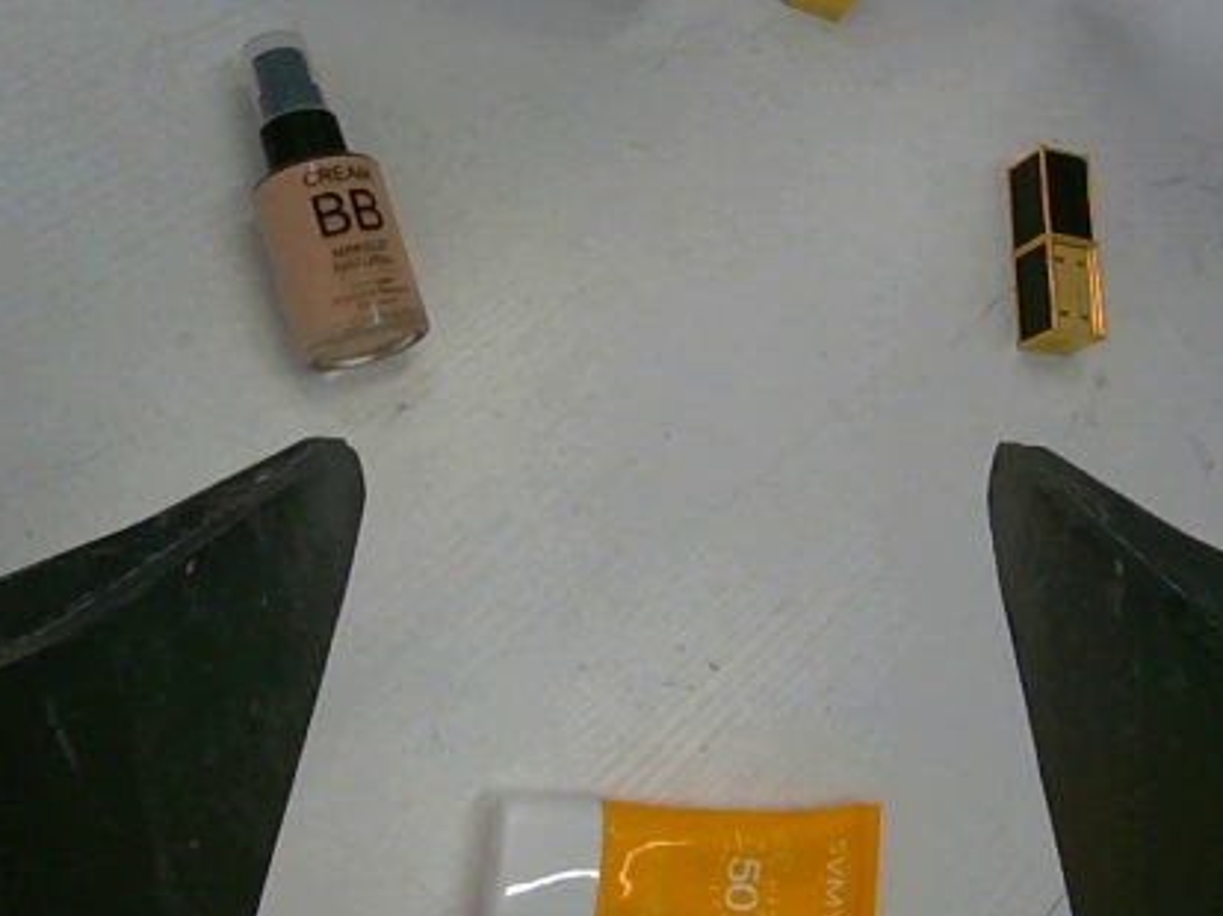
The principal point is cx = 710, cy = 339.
Q1. With axes x right, y down, z forward, give the vector in mm that goes from the camera to the beige bottle.
A1. (-102, -30, 310)

